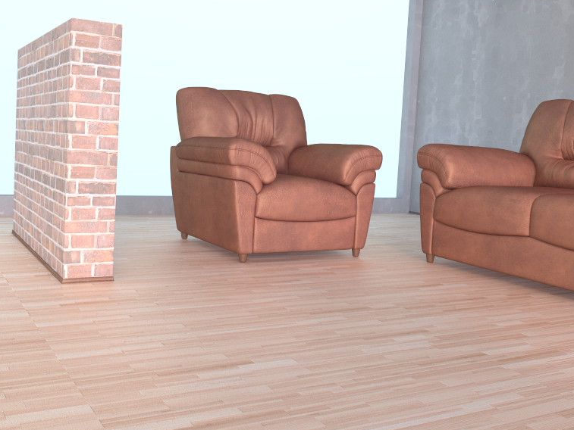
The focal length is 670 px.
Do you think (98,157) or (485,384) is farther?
(98,157)

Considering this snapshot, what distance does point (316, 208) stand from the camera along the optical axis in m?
3.52

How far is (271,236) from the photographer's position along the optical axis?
3.43 metres

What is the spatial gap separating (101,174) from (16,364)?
112 cm

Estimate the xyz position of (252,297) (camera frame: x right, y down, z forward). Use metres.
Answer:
(-0.13, 0.33, 2.66)

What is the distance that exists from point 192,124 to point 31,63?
914 millimetres

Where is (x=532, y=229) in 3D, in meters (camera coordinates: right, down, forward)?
(1.12, 0.06, 3.04)

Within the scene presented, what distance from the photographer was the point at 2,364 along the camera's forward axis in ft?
5.84

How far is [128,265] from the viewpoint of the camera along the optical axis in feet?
10.4

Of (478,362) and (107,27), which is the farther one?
(107,27)

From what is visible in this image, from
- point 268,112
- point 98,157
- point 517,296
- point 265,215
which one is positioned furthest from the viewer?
point 268,112

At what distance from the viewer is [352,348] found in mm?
2070

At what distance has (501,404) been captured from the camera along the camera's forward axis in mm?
1677

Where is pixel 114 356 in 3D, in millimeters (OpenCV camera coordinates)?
(-477, 392, 1881)

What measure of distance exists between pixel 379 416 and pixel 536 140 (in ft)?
9.09

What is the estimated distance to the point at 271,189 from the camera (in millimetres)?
3393

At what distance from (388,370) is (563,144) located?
7.75 feet

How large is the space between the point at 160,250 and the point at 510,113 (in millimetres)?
3186

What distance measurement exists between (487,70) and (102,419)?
4.87 m

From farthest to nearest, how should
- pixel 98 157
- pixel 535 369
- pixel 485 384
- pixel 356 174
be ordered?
1. pixel 356 174
2. pixel 98 157
3. pixel 535 369
4. pixel 485 384

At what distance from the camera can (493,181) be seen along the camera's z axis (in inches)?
144

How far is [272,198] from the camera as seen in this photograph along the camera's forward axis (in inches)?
133
